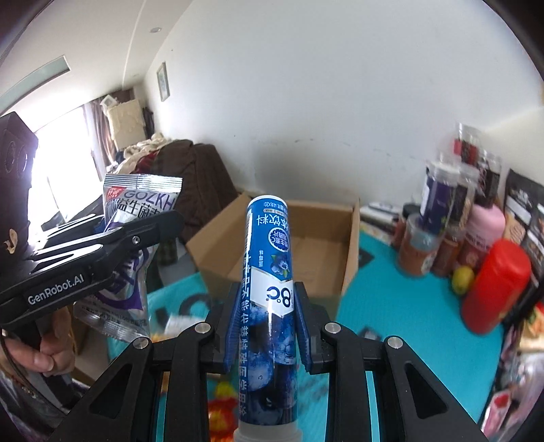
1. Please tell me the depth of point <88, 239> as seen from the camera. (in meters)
Approximately 0.079 m.
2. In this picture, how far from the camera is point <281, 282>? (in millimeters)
Looks like 103 mm.
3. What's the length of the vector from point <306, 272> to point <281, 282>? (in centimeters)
31.3 cm
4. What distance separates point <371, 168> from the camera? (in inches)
Roughly 20.9 in.
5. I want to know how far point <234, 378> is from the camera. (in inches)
Looks like 9.2 in.
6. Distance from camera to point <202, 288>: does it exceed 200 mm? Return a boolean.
True
